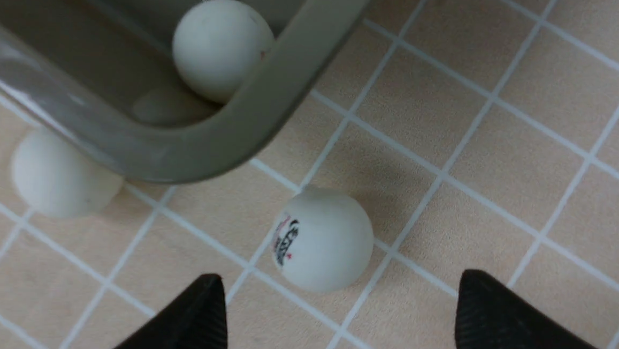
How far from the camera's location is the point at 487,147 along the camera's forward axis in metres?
0.207

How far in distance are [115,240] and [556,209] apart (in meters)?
0.190

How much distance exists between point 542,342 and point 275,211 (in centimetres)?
14.3

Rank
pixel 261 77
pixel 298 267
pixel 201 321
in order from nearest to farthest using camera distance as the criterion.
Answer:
pixel 201 321 < pixel 261 77 < pixel 298 267

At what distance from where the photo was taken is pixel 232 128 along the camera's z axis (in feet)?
0.402

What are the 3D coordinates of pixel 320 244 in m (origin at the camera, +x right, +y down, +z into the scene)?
(0.004, 0.024, 0.169)

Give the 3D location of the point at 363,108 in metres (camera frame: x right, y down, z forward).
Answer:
(0.024, -0.029, 0.212)

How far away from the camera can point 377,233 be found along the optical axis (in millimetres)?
207

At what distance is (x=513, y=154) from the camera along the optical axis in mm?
206

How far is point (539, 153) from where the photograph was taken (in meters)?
0.205

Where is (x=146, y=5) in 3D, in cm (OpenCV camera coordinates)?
(-7.3, -7.6, 22.2)

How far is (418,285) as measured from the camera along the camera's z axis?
0.204 meters

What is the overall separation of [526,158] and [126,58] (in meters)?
0.164

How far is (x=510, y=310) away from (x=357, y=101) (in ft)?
0.448

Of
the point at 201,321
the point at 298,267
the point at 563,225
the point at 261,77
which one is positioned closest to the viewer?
the point at 201,321

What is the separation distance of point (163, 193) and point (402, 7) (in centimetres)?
13.3

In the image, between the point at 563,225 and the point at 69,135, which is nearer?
the point at 69,135

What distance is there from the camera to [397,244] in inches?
8.12

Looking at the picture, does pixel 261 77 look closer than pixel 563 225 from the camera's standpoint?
Yes

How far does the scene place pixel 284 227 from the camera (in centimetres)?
17.6

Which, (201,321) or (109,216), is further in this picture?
(109,216)

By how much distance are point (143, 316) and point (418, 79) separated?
6.20 inches

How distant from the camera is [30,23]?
0.148 m
